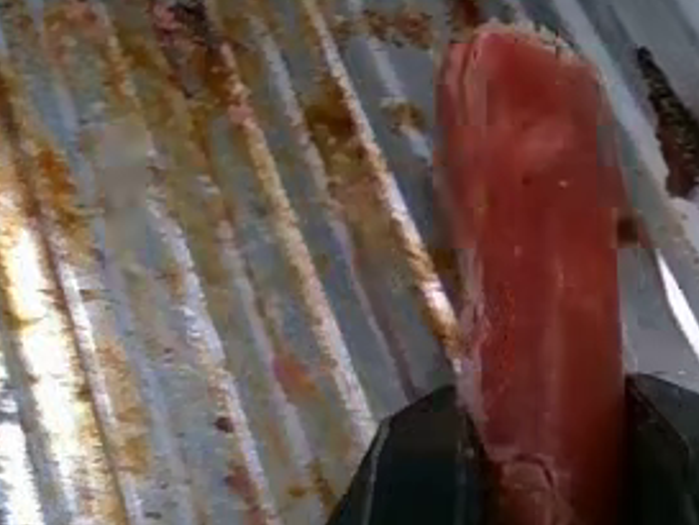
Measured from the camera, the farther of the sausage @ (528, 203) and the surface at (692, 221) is the surface at (692, 221).
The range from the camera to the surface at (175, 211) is 0.13 m.
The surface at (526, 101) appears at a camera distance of 0.10 m.
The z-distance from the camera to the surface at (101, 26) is 0.14 m.
